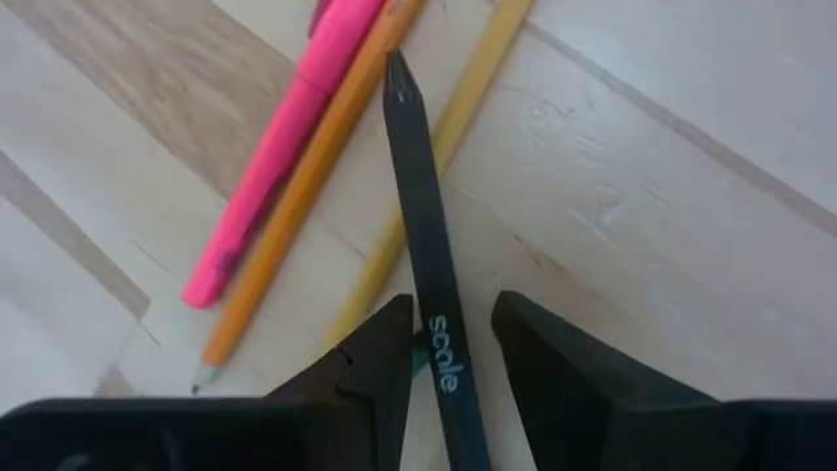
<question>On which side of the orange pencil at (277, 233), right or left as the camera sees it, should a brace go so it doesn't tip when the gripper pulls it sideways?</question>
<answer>right</answer>
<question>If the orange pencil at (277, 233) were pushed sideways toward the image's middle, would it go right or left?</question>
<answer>right</answer>
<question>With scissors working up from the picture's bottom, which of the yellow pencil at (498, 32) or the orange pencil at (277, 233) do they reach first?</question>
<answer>the orange pencil</answer>
